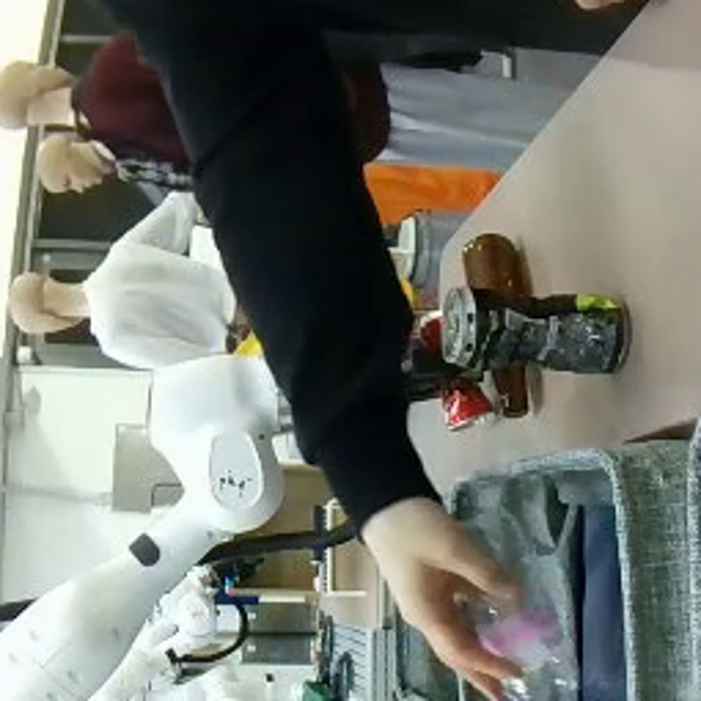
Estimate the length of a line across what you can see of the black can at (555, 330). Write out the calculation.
Physical size ≈ 13.4 cm
Edge pixels: (443, 327), (627, 332)
Size in the image = sqrt((627 - 443)^2 + (332 - 327)^2) = 184 px
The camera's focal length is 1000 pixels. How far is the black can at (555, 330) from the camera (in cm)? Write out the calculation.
Depth = focal length * physical size / size in the image = 1000 * 13.4 / 184 = 72.8 cm
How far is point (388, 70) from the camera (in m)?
2.102
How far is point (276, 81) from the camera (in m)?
0.690
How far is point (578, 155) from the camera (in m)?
0.797
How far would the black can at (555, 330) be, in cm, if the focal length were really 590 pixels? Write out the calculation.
Depth = focal length * physical size / size in the image = 590 * 13.4 / 184 = 43.0 cm
